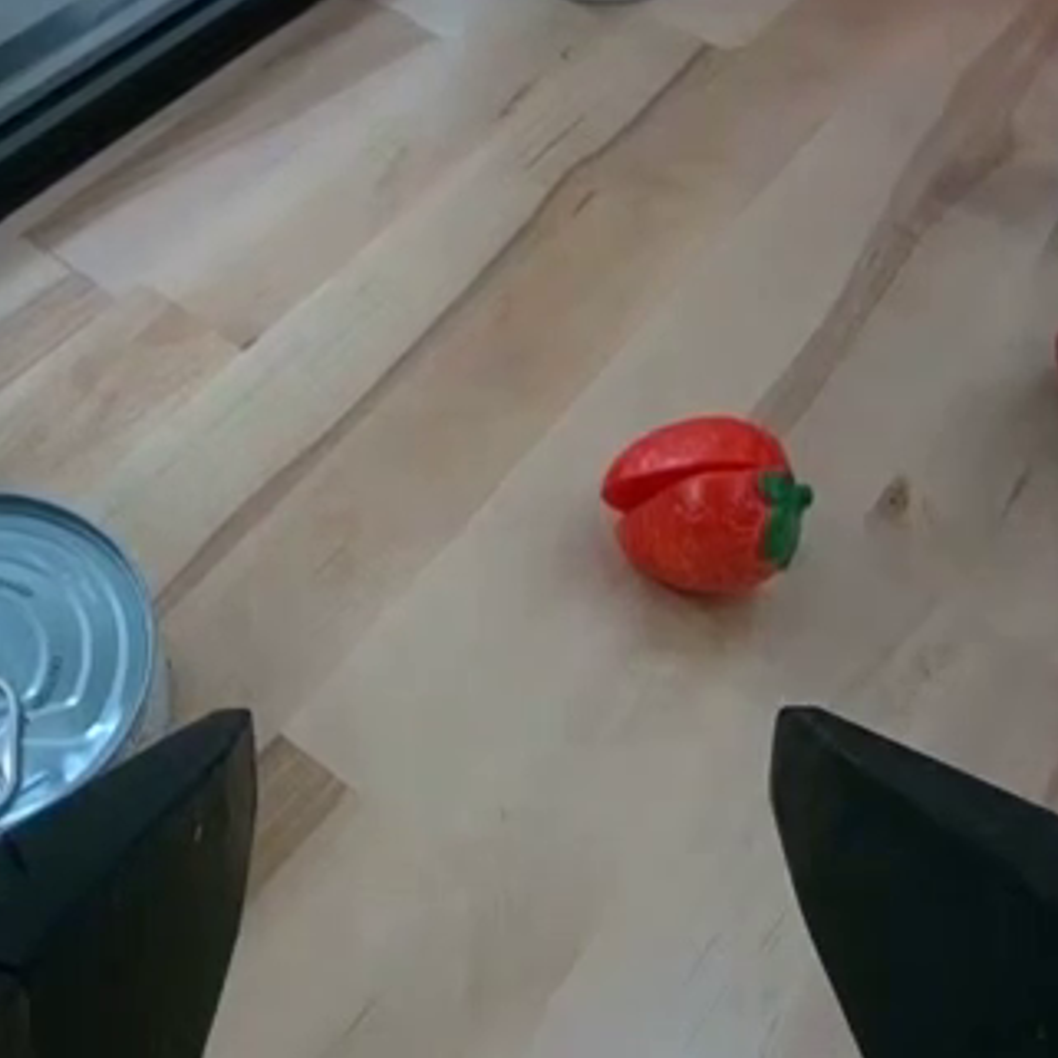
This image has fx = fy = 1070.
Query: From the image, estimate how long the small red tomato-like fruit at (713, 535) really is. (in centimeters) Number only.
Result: 4.4
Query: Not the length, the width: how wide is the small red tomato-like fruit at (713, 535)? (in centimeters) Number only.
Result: 3.1
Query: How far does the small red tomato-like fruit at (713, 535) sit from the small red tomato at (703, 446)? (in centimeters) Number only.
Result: 2.3
